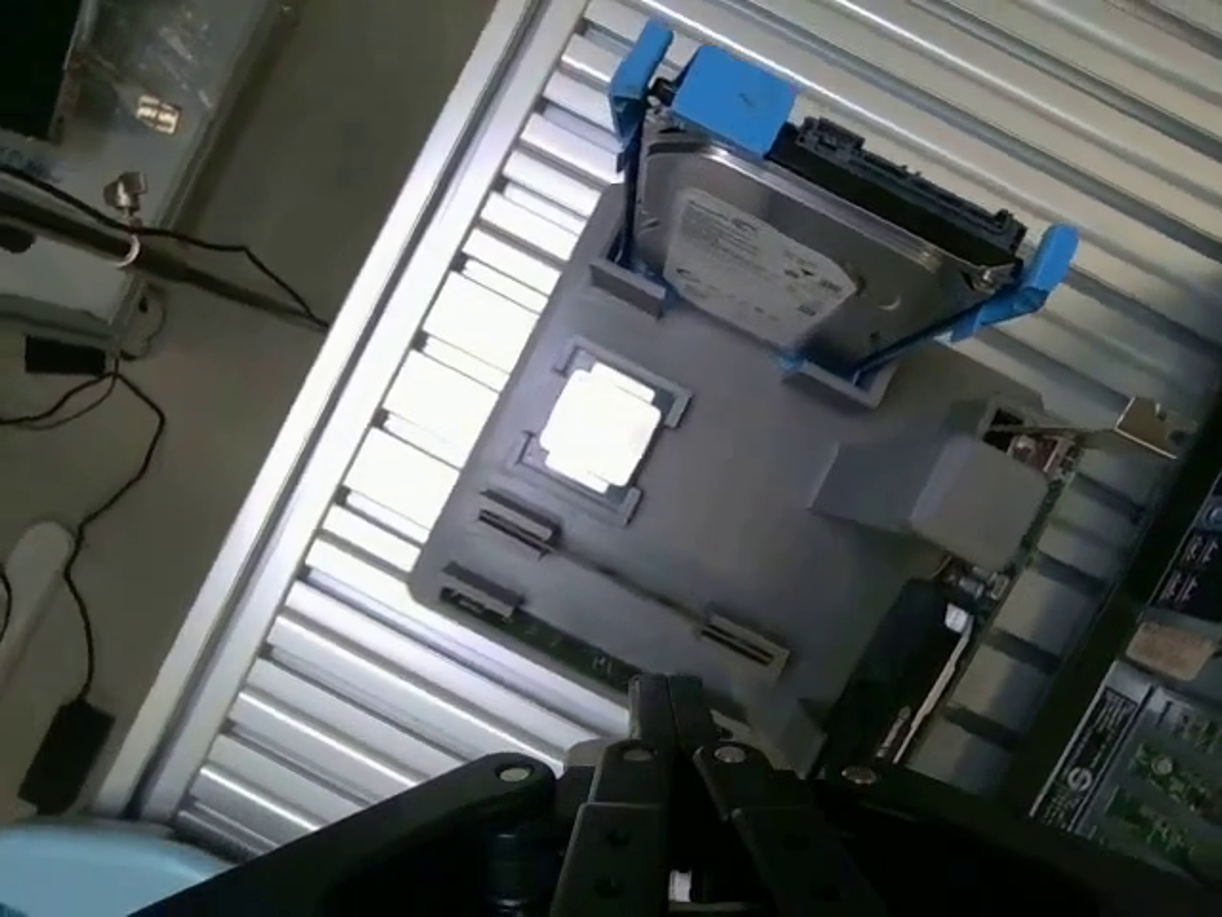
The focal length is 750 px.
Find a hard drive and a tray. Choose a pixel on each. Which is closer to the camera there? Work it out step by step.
Hard drive: pixel (764, 260), depth ≈ 23.4 cm
Tray: pixel (764, 554), depth ≈ 33.0 cm
Depths: 23.4 < 33.0
Closer: hard drive
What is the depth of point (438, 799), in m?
0.093
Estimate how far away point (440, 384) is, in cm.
34.0
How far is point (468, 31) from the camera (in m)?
1.173
